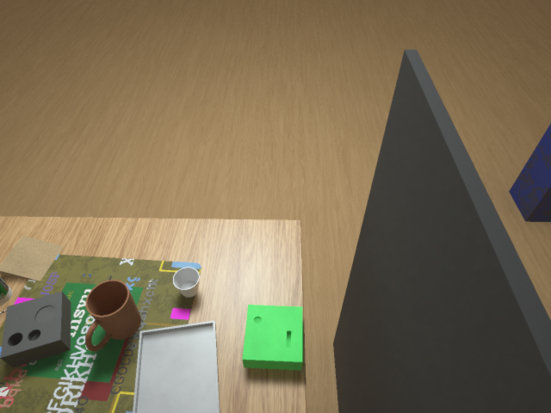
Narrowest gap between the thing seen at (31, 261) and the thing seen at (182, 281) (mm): 299 mm
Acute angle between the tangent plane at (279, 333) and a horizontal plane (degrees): 0 degrees
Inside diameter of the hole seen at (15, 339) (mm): 25 mm
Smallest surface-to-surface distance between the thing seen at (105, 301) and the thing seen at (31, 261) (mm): 193 mm
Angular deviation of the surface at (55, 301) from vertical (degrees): 89 degrees
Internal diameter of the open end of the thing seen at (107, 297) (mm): 69 mm
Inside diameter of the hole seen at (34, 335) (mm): 22 mm
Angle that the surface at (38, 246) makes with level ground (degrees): 13 degrees
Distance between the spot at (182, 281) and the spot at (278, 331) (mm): 232 mm
